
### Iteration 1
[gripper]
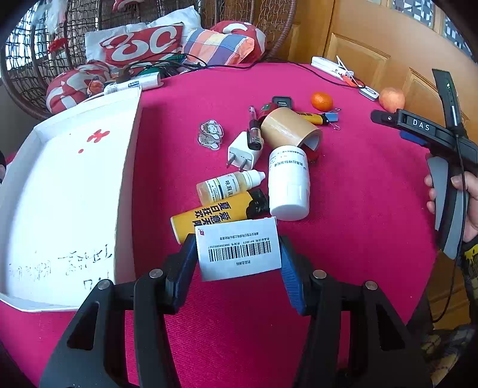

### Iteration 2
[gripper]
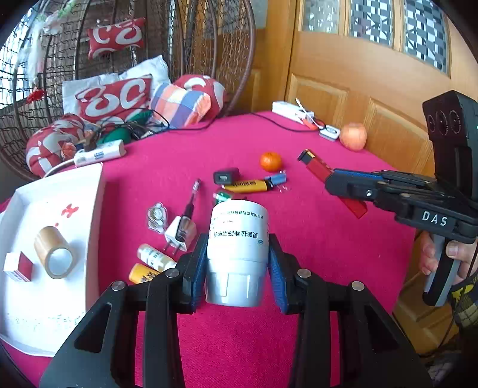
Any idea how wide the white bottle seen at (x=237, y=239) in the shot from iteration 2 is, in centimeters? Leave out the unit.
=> 3

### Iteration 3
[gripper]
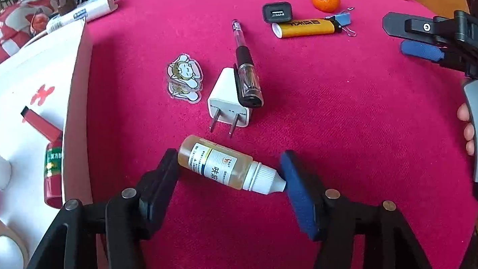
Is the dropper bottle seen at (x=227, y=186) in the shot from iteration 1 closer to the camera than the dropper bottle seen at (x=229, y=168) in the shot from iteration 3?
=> Nope
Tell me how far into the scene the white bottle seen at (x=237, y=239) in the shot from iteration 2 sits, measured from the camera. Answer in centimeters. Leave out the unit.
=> 9
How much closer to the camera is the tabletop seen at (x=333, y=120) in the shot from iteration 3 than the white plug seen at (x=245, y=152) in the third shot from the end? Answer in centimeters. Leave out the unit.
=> 3
